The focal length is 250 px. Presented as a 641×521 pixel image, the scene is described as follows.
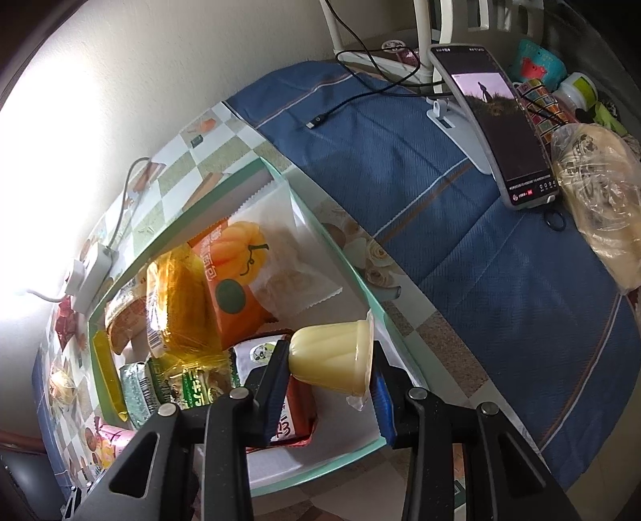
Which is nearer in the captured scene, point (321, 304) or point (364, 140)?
point (321, 304)

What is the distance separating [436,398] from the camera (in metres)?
0.07

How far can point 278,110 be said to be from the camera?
266mm

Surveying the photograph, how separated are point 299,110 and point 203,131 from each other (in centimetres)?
16.2

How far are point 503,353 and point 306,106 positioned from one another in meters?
0.33

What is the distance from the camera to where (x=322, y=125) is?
0.23 meters

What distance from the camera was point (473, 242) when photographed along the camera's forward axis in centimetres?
16.0

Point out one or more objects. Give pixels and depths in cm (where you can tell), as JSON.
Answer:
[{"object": "red packet", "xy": [292, 420], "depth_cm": 12.4}, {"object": "bagged bread", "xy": [601, 200]}, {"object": "stand", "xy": [460, 139], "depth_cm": 18.9}, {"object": "pale yellow jelly cup", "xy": [332, 356], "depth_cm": 9.9}]

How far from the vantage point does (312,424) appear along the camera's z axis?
12.8cm

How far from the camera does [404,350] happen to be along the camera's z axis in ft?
0.46

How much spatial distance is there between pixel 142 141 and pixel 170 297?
355 mm

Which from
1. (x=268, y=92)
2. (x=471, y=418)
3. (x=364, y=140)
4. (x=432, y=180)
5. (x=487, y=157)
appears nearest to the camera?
(x=471, y=418)

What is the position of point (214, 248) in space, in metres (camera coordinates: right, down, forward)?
(-0.070, -0.022, 0.144)

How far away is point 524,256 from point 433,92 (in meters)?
0.23

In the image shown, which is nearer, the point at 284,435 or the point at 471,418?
the point at 471,418

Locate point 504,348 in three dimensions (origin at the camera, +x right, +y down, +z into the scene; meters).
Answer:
(0.123, 0.045, 0.132)

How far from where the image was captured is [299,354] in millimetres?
103

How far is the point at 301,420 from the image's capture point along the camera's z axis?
0.409 feet
